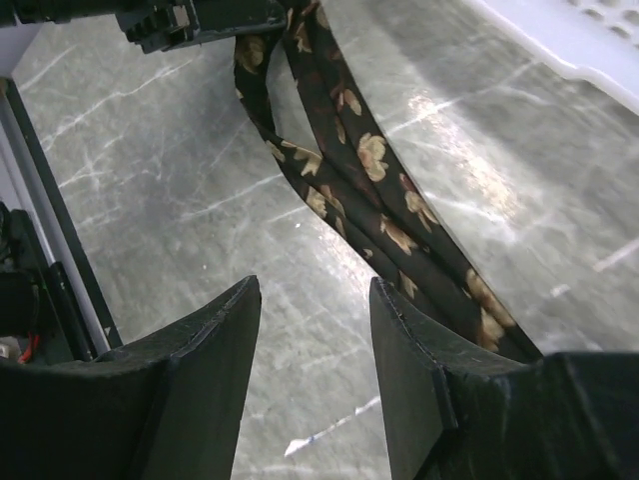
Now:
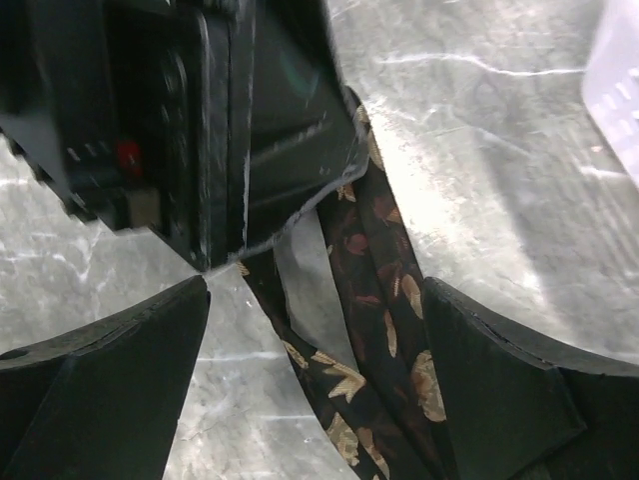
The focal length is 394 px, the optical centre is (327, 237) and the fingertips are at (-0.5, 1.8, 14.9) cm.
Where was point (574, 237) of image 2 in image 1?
[431, 30]
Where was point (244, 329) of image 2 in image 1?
[249, 171]
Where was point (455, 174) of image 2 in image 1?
[349, 25]
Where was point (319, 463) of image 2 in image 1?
[307, 238]
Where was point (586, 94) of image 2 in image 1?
out of view
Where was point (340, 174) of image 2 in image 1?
[265, 21]
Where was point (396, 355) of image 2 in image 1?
[345, 142]
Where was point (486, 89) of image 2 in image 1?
out of view
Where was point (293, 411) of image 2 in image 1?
[285, 210]
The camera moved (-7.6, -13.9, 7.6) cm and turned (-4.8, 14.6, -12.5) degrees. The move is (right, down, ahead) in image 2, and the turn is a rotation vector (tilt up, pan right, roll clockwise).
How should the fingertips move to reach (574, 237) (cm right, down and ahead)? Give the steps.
In image 1: (431, 30)
Lens distortion: small
Without the rotation = (431, 30) rotated by (4.8, -14.6, 12.5) degrees = (377, 14)
Shift in y = 14 - 237 = -223 px
Pixels from centre = 14 - 237 = -223 px
Depth = (focal length * move down - pixels from centre * move ahead) / shift = (394 * (-13.9) - (-223) * 7.6) / (-223) = (-5476.6 - (-1694.8)) / (-223) = -3781.8 / (-223) = 17.0 cm
Right of the camera = (x - centre x) * depth / focal length = (574 - 327) * 17.0 / 394 = 10.7 cm
Down from the camera = (y - centre y) * depth / focal length = (237 - 237) * 17.0 / 394 = 0.0 cm
Offset = (right, down, depth) - fingertips = (10.7, 0.0, 17.0) - (-0.5, 1.8, 14.9) = (11.2, -1.8, 2.1) cm
Would the fingertips close on that exact spot? no
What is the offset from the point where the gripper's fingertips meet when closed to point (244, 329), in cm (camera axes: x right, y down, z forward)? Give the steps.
In image 1: (249, 171)
Lens distortion: small
Without the rotation = (249, 171) rotated by (4.8, -14.6, 12.5) degrees = (157, 101)
Shift in y = 101 - 329 = -228 px
Pixels from centre = 101 - 237 = -136 px
Depth = (focal length * move down - pixels from centre * move ahead) / shift = (394 * (-13.9) - (-136) * 7.6) / (-228) = (-5476.6 - (-1033.6)) / (-228) = -4443 / (-228) = 19.5 cm
Right of the camera = (x - centre x) * depth / focal length = (244 - 327) * 19.5 / 394 = -4.1 cm
Down from the camera = (y - centre y) * depth / focal length = (329 - 237) * 19.5 / 394 = 4.6 cm
Offset = (right, down, depth) - fingertips = (-4.1, 4.6, 19.5) - (-0.5, 1.8, 14.9) = (-3.6, 2.8, 4.6) cm
Would the fingertips close on that exact spot? no
